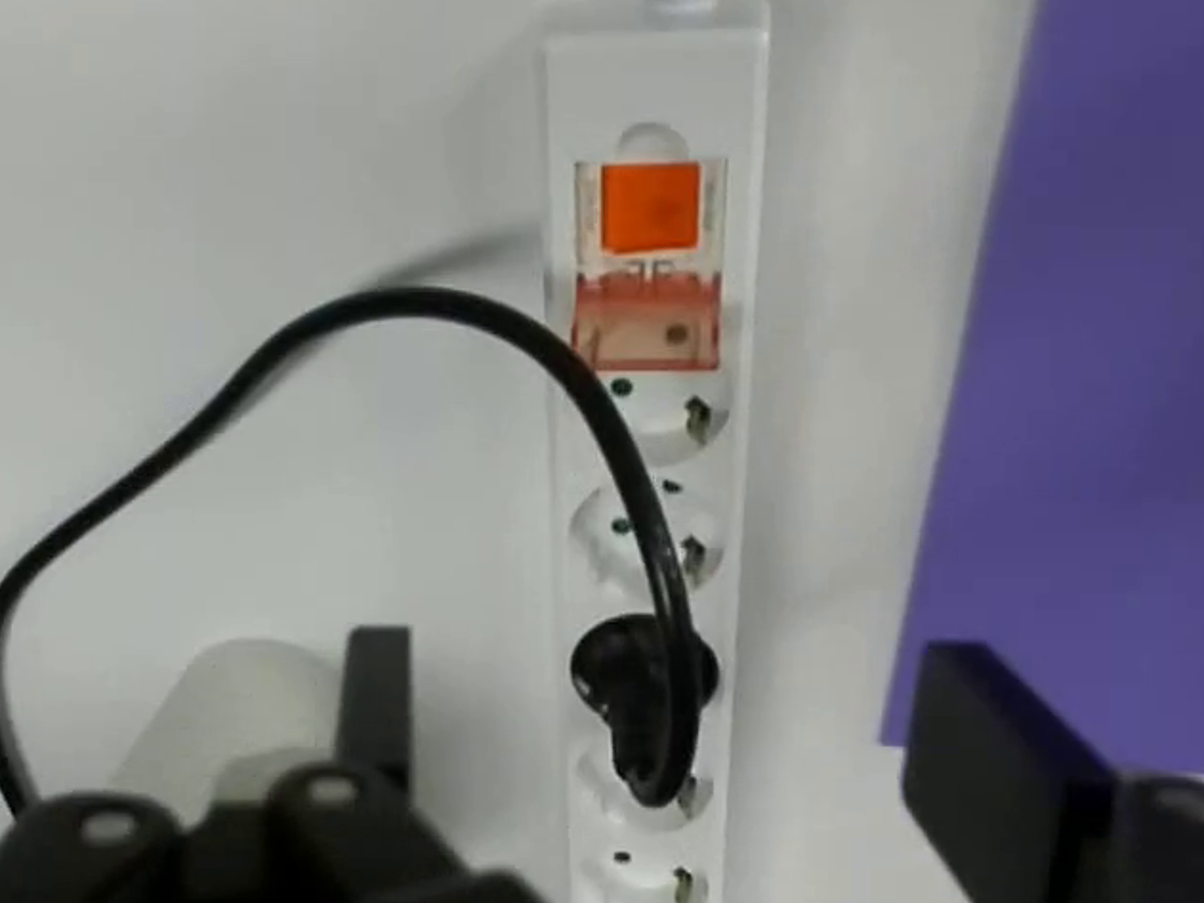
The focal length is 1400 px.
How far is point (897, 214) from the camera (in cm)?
34.0
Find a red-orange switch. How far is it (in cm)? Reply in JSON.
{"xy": [653, 209], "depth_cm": 30.4}
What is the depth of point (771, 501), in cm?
39.4
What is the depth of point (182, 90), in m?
0.352
